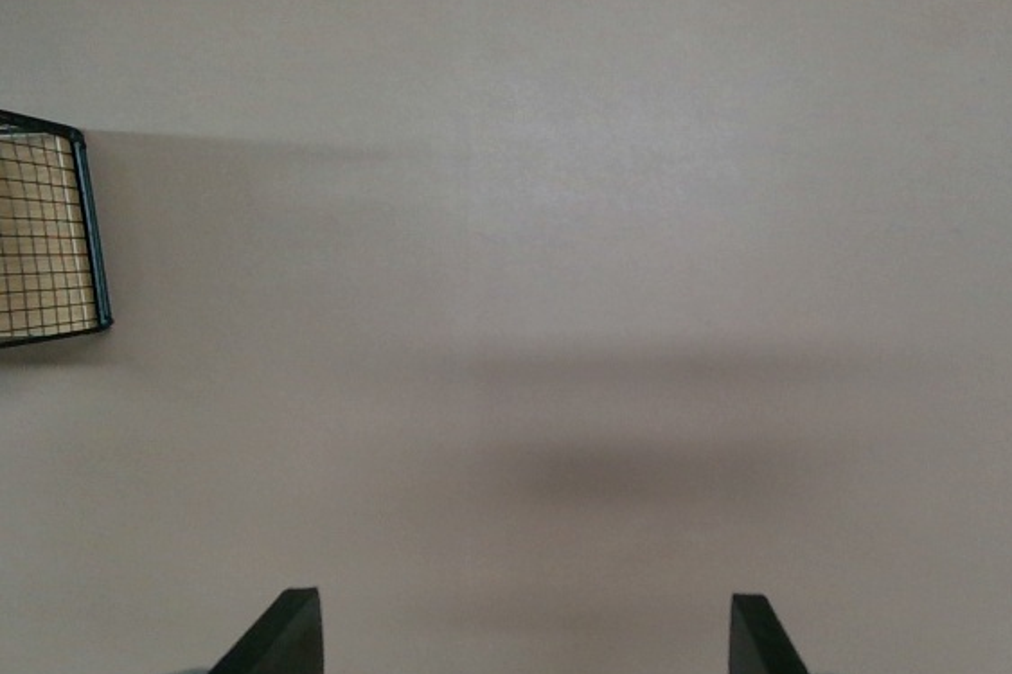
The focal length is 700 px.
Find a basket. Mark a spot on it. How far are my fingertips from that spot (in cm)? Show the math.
Where the fingertips would meet: at (533, 610), depth ≈ 16.4 cm
Basket: at (44, 229), depth ≈ 50.7 cm
Ahead = object depth − fingertip depth = 50.7 − 16.4 = 34.3 cm
Right of the fingertips ≈ -38.3 cm
Down from the fingertips ≈ -15.4 cm
Total distance = √(ahead² + right² + down²) = √(34.3² + (-38.3)² + (-15.4)²) = 53.7 cm
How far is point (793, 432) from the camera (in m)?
0.550
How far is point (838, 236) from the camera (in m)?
0.525
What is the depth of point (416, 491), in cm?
57.1
